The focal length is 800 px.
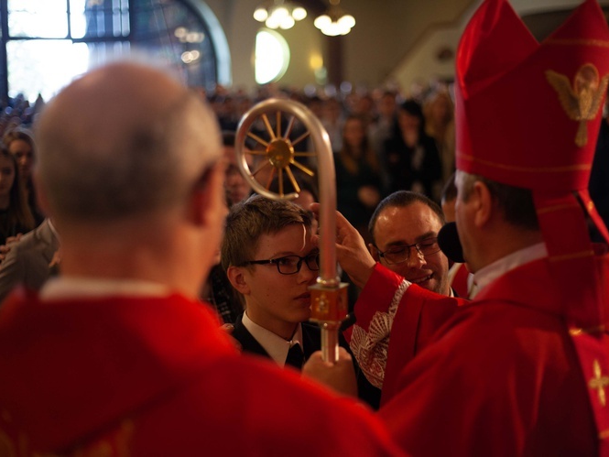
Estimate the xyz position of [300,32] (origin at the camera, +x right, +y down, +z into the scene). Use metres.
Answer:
(-0.09, -4.62, 18.77)

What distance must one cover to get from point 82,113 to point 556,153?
39.8 inches

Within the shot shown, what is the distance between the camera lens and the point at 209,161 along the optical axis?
3.83 feet

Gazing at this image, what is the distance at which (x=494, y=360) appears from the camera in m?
1.55

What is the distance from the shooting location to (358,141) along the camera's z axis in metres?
7.36

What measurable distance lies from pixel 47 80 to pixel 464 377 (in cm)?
1862

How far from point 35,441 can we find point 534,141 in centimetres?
113

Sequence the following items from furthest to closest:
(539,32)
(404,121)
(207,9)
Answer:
(207,9) → (539,32) → (404,121)

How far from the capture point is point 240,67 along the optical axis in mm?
18156

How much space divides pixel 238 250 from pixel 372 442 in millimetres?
1475

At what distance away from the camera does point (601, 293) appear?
1.66 metres

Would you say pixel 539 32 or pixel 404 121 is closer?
pixel 404 121

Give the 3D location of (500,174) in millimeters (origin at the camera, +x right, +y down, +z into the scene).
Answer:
(412, -114, 1664)

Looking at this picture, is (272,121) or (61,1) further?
(61,1)

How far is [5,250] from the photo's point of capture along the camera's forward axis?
3.88 metres

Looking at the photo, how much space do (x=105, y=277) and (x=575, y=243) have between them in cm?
97

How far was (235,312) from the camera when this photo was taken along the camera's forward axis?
3532mm

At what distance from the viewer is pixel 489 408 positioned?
152 centimetres

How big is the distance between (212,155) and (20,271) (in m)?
2.86

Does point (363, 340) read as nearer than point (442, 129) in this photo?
Yes

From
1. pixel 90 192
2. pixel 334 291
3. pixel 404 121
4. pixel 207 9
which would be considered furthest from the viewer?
pixel 207 9

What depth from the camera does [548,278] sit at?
1626 mm

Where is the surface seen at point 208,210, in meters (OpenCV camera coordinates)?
(-0.14, -0.03, 1.19)
